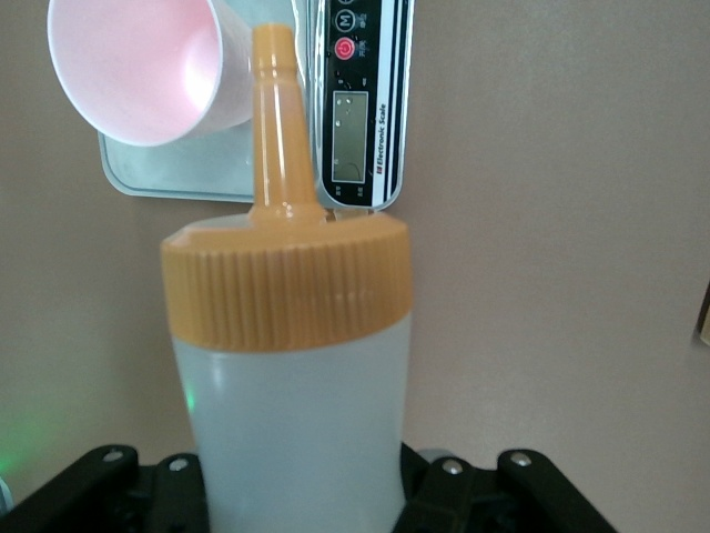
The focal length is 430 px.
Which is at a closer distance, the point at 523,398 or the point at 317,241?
the point at 317,241

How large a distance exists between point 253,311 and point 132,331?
1.150 ft

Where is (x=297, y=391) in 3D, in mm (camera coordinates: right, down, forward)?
(-11, 22, 78)

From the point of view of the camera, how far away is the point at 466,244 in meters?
0.29

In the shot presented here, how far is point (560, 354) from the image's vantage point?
1.007ft

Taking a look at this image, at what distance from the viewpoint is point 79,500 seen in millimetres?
88

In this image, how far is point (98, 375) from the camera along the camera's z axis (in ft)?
1.30

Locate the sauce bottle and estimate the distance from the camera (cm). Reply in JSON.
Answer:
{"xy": [291, 383], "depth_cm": 7.7}

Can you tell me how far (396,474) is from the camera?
0.11 metres

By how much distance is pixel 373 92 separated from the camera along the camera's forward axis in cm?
25.7

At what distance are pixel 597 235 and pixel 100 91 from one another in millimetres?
290

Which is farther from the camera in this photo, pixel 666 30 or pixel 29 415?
pixel 29 415

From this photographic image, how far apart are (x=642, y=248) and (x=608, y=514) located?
22.0cm

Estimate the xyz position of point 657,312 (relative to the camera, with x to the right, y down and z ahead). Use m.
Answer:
(0.201, 0.030, 0.285)

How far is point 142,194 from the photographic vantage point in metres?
0.29

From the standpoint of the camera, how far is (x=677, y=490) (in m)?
0.32

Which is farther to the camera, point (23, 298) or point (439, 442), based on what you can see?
point (23, 298)

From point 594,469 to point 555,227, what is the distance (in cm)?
19.7
